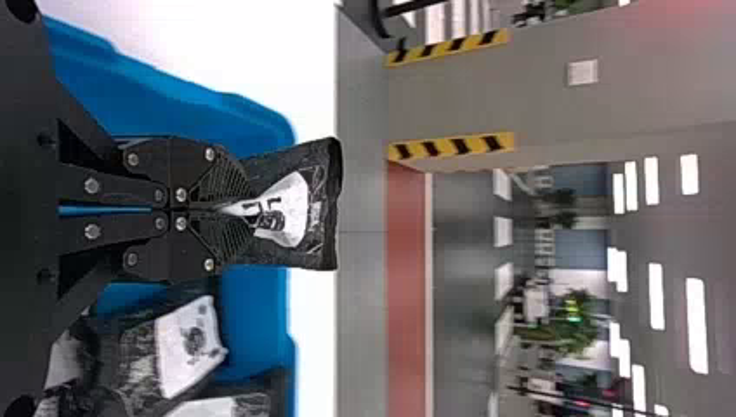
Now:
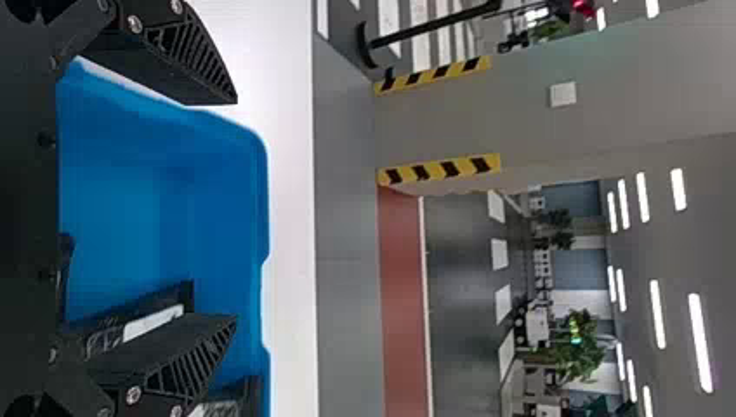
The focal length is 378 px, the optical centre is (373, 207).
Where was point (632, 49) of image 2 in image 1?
[661, 26]
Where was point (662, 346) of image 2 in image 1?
[658, 327]
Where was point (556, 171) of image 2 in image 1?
[569, 152]
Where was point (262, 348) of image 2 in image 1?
[290, 341]
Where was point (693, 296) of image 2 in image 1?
[693, 280]
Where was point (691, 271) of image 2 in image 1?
[694, 257]
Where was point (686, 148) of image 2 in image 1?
[707, 134]
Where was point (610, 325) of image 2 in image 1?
[605, 305]
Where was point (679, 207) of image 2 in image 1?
[687, 193]
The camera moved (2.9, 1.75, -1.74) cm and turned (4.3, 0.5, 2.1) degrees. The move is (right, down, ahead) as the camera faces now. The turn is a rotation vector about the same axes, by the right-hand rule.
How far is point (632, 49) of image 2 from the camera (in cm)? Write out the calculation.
Same point in image 1: (661, 26)
Lens distortion: small
Corrected for the turn = (661, 26) rotated by (-4.3, -0.5, -2.1) degrees = (640, 51)
Shift in x = 640 - 632 = 8 px, too small to triangulate
Depth ≈ 193.4 cm
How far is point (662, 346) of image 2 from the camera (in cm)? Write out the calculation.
Same point in image 1: (658, 327)
Lens distortion: small
Corrected for the turn = (658, 327) rotated by (-4.3, -0.5, -2.1) degrees = (665, 347)
Shift in x = 665 - 662 = 3 px, too small to triangulate
Depth ≈ 528.5 cm
